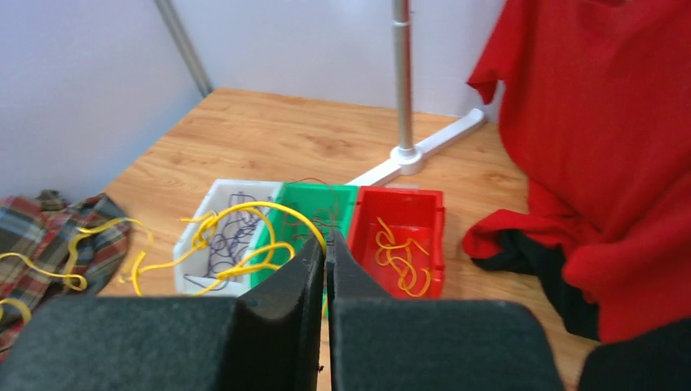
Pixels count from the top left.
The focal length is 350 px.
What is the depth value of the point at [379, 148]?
Close to 68.3 centimetres.
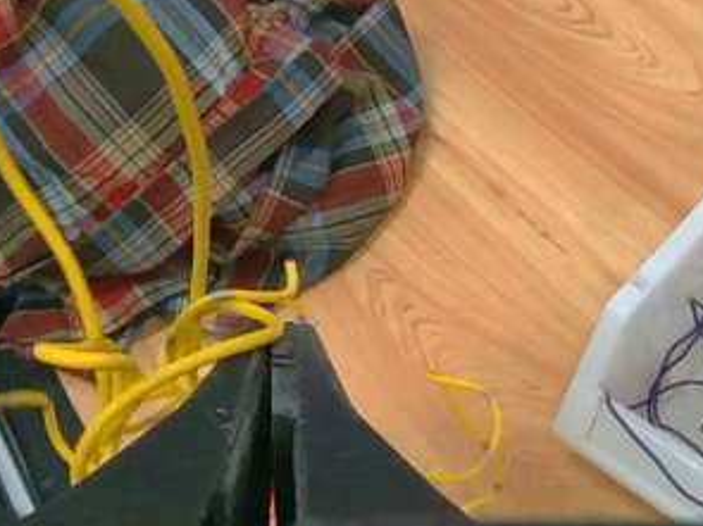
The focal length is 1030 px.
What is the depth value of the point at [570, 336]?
Close to 50.0 centimetres.
